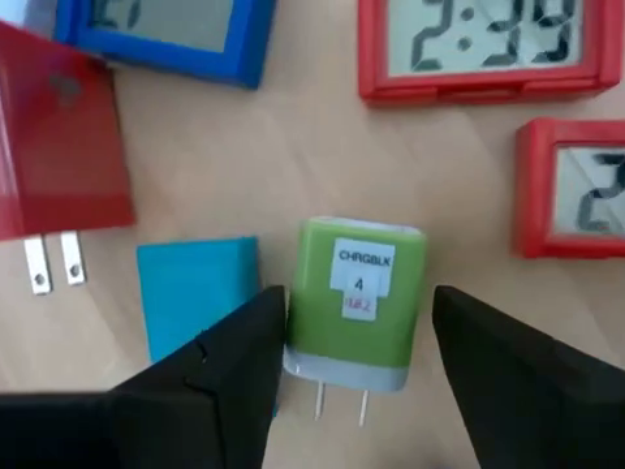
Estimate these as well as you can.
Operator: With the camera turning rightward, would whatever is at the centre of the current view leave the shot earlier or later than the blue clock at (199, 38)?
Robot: Later
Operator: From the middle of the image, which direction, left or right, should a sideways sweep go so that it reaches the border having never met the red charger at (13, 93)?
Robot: Right
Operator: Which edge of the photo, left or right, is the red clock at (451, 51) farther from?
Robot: Left
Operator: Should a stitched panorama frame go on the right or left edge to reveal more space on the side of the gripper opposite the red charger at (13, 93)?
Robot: Right
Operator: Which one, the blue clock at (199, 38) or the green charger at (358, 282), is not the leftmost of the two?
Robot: The green charger
